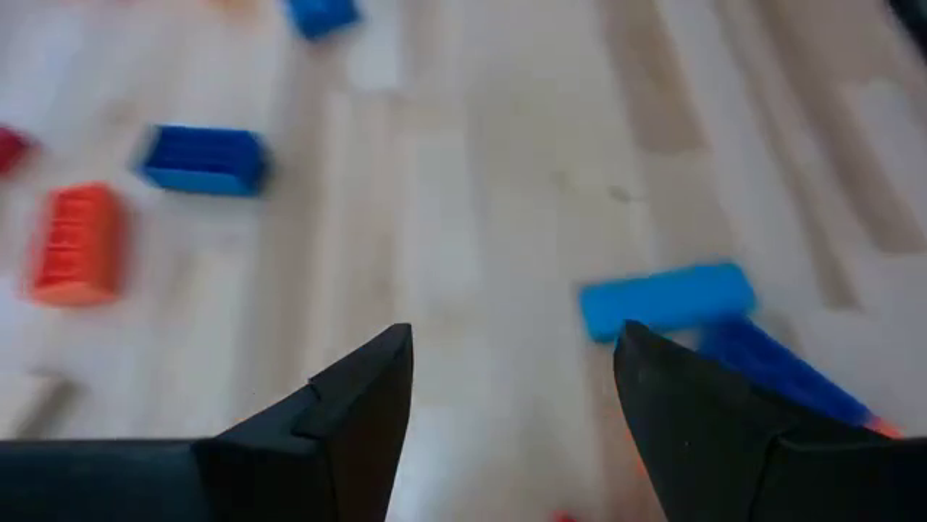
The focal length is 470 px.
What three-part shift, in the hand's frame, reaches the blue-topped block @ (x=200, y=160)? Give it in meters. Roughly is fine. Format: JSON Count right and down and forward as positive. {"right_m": -0.16, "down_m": -0.02, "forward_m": 0.17}
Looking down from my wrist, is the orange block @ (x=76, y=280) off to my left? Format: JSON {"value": true}
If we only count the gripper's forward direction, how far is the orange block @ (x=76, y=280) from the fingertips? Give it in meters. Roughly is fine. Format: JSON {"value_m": 0.12}
